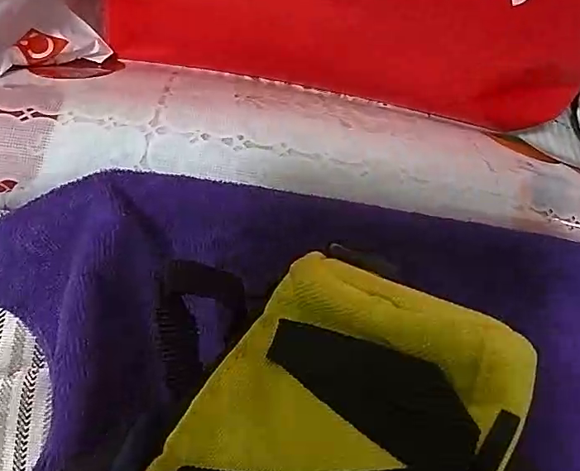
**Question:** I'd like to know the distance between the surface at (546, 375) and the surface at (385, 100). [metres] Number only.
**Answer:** 0.138

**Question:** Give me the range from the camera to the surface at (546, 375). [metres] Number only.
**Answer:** 0.184

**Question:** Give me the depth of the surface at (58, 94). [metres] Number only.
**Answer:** 0.151

